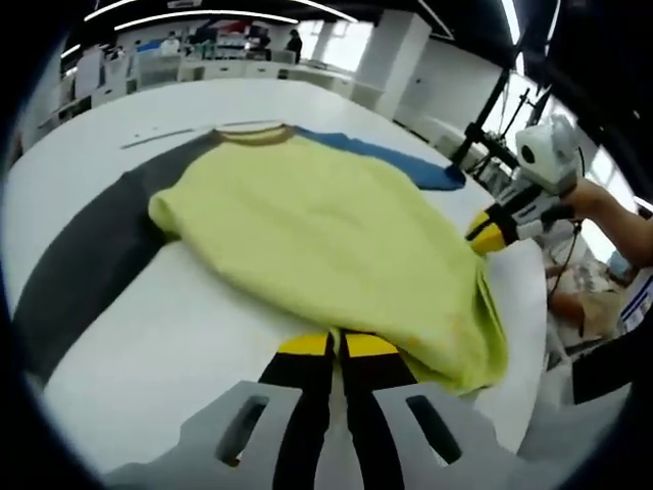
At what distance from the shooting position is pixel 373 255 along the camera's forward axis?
165 millimetres

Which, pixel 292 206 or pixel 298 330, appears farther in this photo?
pixel 292 206

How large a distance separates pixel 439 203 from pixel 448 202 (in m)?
0.03

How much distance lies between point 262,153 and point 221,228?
5.38 inches

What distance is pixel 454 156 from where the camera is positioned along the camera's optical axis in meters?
0.70

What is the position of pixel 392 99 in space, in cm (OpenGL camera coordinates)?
(111.7, 277.8, -352.3)

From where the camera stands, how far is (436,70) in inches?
124.48

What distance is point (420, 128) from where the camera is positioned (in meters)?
4.01

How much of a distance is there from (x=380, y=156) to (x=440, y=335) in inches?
11.87

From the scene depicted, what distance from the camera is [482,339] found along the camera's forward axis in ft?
0.44

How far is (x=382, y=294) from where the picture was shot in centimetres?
13.4

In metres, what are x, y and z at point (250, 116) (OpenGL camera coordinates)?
(-0.156, 0.225, -0.327)

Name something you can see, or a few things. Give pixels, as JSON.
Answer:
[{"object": "wide white table", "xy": [153, 338]}]

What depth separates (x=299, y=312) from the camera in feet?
0.37

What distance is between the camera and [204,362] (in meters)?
0.09

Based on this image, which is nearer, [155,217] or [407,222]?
[155,217]

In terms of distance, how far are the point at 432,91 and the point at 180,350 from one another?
5128 millimetres

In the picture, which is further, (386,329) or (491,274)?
(491,274)
